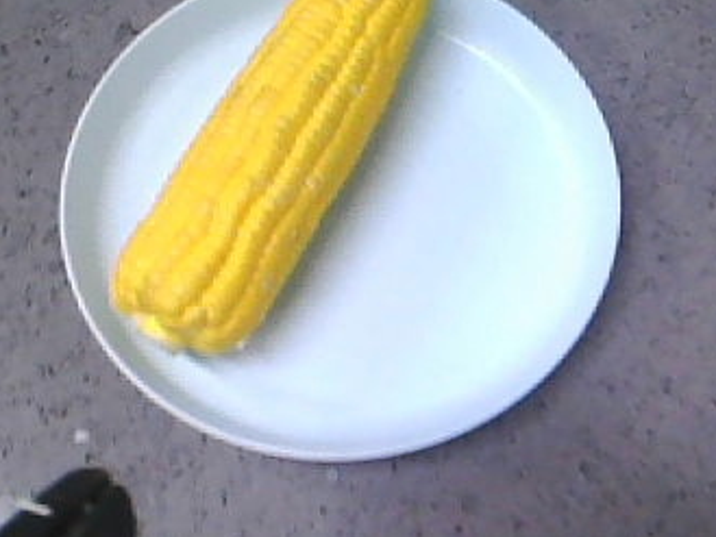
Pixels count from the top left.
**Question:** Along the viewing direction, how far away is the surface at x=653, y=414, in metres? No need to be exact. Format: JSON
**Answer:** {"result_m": 0.35}

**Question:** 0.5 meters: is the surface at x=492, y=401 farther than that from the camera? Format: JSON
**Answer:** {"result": false}

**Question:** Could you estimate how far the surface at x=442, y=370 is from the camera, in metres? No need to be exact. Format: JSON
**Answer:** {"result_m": 0.35}

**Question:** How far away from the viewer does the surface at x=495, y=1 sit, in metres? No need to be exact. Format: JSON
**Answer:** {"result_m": 0.38}

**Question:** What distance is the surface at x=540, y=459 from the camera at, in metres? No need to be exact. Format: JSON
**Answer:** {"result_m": 0.35}

